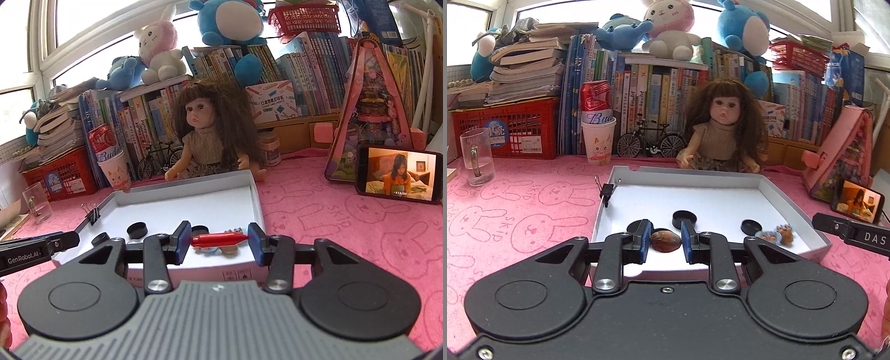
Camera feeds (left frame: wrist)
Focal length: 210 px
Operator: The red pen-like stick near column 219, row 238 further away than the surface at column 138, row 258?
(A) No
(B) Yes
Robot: B
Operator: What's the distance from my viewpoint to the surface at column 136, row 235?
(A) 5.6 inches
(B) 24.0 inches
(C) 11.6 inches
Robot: C
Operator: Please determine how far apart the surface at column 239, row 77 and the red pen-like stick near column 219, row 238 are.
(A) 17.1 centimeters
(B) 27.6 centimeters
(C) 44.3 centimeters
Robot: C
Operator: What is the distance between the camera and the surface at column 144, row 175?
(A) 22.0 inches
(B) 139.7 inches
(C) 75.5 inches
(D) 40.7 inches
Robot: A
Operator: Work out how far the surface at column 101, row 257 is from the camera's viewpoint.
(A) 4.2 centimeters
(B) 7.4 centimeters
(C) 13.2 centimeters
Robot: B
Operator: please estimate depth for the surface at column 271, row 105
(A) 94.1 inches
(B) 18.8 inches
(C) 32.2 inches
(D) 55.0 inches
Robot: B
